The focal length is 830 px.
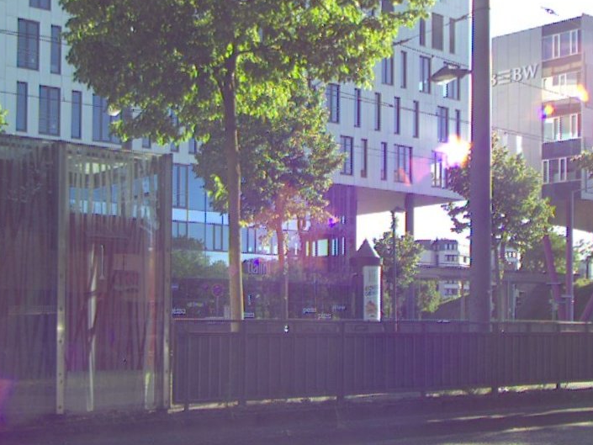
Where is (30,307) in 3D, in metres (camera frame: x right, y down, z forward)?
(-2.58, 0.78, 7.74)

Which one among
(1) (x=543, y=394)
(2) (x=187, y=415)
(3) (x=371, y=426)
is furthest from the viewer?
(1) (x=543, y=394)

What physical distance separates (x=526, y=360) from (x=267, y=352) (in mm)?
4719

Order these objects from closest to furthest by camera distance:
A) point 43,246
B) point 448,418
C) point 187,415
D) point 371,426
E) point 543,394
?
point 43,246 < point 187,415 < point 371,426 < point 448,418 < point 543,394

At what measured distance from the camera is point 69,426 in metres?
7.52

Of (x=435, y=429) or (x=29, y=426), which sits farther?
(x=435, y=429)

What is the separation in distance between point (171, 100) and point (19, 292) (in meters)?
2.57

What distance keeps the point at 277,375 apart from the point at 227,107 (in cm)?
300

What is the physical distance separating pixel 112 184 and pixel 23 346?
180cm

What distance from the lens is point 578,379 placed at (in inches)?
538

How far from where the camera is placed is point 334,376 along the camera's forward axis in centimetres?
994

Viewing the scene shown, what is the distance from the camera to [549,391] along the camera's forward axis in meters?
12.4

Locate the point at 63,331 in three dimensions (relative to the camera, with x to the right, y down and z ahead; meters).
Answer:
(-2.31, 1.03, 7.96)

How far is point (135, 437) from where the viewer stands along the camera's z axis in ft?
25.5

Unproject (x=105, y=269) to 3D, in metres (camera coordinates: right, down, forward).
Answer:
(-1.95, 0.46, 8.27)

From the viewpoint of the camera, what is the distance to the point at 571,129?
80.9m

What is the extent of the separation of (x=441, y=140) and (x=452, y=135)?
202 cm

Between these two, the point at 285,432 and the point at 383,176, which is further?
the point at 383,176

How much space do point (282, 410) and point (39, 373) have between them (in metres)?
2.83

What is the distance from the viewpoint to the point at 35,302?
7.76m

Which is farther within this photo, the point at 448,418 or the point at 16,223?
the point at 448,418

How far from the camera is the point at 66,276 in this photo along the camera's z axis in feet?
26.2

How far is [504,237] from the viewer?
104ft
